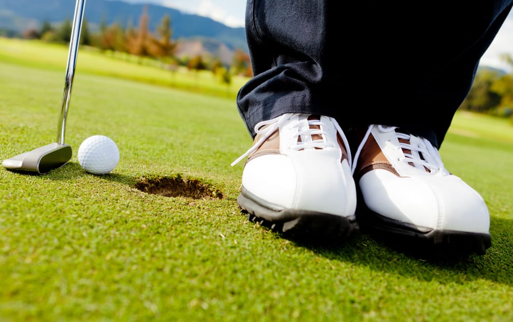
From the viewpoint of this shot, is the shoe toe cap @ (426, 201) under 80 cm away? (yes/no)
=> Yes.
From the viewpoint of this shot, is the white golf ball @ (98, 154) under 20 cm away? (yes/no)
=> No.
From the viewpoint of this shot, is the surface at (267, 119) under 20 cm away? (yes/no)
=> No.
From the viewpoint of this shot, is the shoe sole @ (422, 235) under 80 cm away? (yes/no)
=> Yes.
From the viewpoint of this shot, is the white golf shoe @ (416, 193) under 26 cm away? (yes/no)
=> No.
